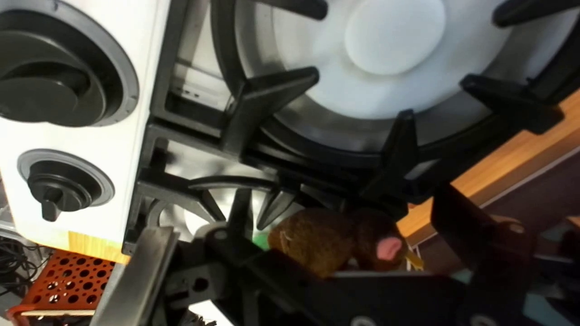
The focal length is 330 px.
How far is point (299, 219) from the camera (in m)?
0.149
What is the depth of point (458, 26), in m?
0.101
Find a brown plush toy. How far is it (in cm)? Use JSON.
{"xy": [323, 237], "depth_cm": 14.2}
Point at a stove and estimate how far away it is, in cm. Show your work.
Position in the image: (302, 120)
Endpoints: (146, 127), (551, 127)
Apparent size = 551 − 146 = 405 px
Physical size ≈ 15.2 cm
Distance = focal length × physical size / apparent size = 330 × 15.2 / 405 = 12.4 cm
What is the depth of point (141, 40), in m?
0.120
